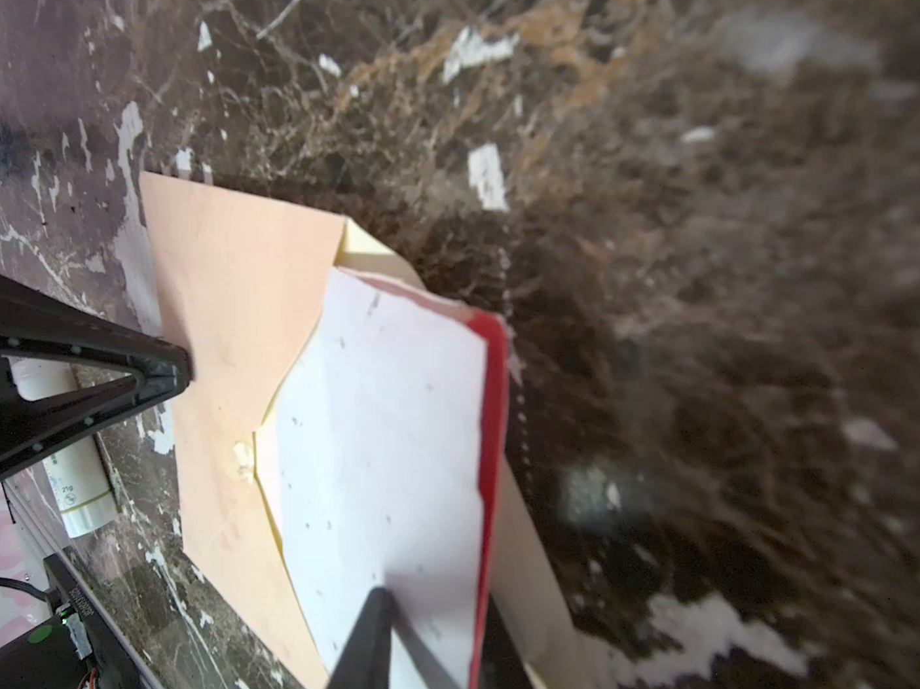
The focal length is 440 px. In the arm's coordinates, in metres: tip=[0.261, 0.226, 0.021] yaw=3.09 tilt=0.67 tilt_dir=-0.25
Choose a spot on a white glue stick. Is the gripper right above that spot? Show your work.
White glue stick: at (86, 496)
Spot straight below the gripper: (450, 539)
Offset right in the picture ≈ -0.237 m
Offset up in the picture ≈ -0.095 m (measured parallel to the ground, though from here the point appears above the landing spot)
Picture right, in the arm's axes = (cos(yaw), sin(yaw)) = (cos(3.09), sin(3.09)) = (-0.999, 0.052)
Picture up, in the arm's axes = (-sin(yaw), cos(yaw)) = (-0.052, -0.999)
Move = offset right × picture right + offset up × picture up = -0.237 × (-0.999, 0.052) + (-0.095) × (-0.052, -0.999) = (0.242, 0.083) m
Goal = tip + move = (0.261, 0.226) + (0.242, 0.083) = (0.503, 0.309) m
Distance to move = √(0.242² + 0.083²) = 0.256 m
Lined up (within 0.02 m)? 0.256 ≥ 0.02, so no
